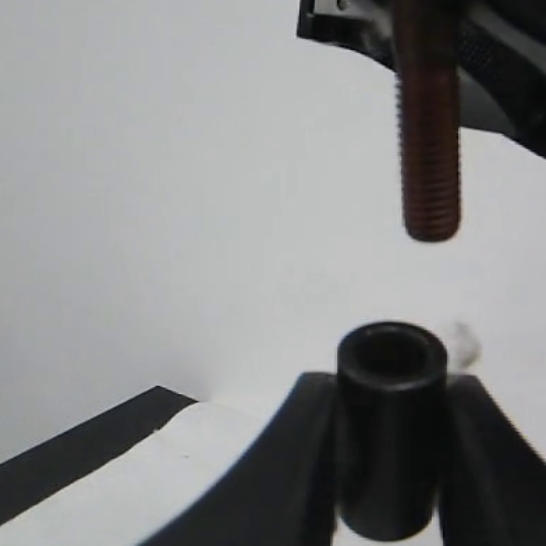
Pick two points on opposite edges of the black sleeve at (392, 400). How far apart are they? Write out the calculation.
Actual size: about 3.5 cm
Edge pixels: (392, 322), (392, 541)
Size in pixels = 541 - 322 = 219 px
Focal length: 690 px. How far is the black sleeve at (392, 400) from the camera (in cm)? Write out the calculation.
Distance from the camera = focal length * actual size / size in pixels = 690 * 3.5 / 219 = 11.0 cm
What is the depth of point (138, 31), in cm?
72.6
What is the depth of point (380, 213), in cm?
68.1
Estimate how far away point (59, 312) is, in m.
0.88
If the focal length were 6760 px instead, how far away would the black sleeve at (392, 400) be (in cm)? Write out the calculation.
Distance from the camera = focal length * actual size / size in pixels = 6760 * 3.5 / 219 = 108.0 cm
